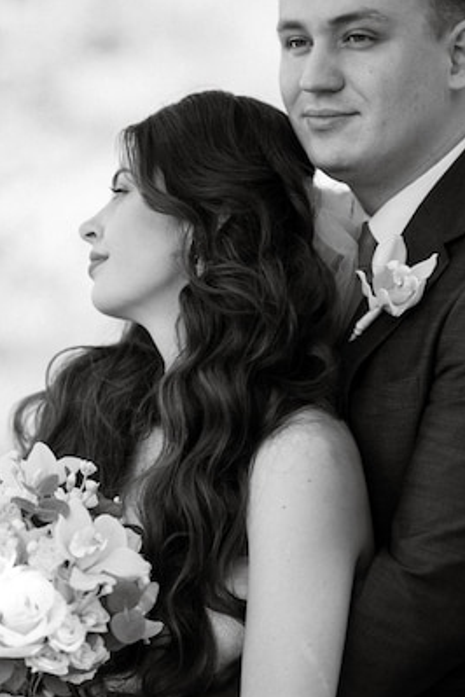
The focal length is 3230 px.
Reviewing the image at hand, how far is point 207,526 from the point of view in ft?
17.3

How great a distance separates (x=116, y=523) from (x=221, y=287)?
710 millimetres

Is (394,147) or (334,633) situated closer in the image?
(334,633)

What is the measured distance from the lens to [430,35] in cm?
604

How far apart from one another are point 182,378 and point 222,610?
17.7 inches

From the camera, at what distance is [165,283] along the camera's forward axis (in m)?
5.59

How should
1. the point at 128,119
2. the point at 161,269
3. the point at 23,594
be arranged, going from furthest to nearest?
the point at 128,119
the point at 161,269
the point at 23,594

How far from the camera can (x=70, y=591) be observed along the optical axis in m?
4.78

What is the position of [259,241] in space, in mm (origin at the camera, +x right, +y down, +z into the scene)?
(47, -185, 5617)

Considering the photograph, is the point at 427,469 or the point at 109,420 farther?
the point at 109,420

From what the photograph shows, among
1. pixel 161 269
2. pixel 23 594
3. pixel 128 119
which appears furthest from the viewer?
pixel 128 119

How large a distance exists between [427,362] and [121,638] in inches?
29.6

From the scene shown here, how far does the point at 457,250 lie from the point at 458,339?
36 cm

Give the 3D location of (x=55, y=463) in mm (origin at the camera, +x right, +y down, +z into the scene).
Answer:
(-281, 183, 5115)

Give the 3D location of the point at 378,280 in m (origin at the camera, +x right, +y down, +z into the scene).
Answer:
(0.25, -0.12, 5.46)

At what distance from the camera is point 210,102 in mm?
5711

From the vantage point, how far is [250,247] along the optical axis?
221 inches

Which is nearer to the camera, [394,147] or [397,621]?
[397,621]

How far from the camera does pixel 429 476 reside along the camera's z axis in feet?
16.4

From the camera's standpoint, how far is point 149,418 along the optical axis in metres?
5.87

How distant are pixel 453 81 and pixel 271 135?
433mm

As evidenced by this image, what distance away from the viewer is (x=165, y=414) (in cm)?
553

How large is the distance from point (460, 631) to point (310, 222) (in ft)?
3.58
